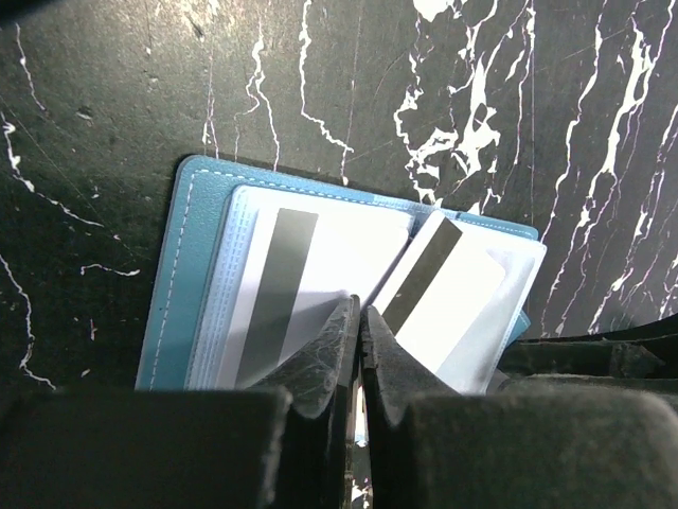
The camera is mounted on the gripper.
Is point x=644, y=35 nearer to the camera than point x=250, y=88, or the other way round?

point x=250, y=88

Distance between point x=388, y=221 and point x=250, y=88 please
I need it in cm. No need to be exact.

~6 centimeters

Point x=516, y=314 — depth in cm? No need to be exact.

~20 centimeters

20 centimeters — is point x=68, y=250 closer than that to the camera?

yes

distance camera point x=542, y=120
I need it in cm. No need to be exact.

~18 centimeters

